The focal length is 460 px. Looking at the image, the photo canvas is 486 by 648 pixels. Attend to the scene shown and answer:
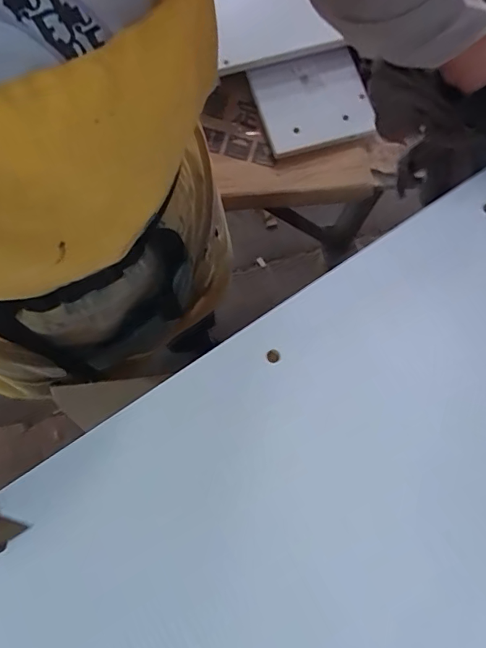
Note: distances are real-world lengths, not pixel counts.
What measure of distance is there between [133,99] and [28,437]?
115.2 cm

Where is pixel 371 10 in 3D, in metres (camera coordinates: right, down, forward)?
(0.109, -0.266, 0.395)

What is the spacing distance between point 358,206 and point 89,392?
71.9 centimetres

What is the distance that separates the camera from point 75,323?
1.496 feet

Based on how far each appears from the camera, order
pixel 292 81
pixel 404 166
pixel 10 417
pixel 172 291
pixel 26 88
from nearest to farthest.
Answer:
pixel 26 88
pixel 404 166
pixel 172 291
pixel 292 81
pixel 10 417

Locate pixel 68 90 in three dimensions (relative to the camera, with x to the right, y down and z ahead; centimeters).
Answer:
(-7.4, -9.9, 19.8)

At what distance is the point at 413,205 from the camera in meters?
1.167

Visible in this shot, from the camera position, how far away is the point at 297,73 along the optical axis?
76.8 cm

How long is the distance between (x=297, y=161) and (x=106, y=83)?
59.2cm

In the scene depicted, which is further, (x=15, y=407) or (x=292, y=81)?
(x=15, y=407)

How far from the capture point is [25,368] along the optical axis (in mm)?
542

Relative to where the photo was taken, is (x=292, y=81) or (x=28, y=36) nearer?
(x=28, y=36)

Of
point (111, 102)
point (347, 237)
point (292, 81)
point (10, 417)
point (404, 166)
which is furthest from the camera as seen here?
point (10, 417)

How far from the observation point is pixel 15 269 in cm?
26.8

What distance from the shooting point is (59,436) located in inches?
47.48

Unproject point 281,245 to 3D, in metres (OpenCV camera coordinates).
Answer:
(0.113, -0.229, 1.359)

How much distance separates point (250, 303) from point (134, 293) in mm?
886

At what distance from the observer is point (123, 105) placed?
8.80 inches

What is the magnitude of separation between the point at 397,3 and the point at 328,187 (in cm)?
37.9

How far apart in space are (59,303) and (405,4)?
38.7 cm

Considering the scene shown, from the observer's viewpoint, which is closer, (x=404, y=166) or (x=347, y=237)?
(x=404, y=166)

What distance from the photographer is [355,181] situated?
0.757 meters

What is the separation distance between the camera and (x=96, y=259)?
325 mm
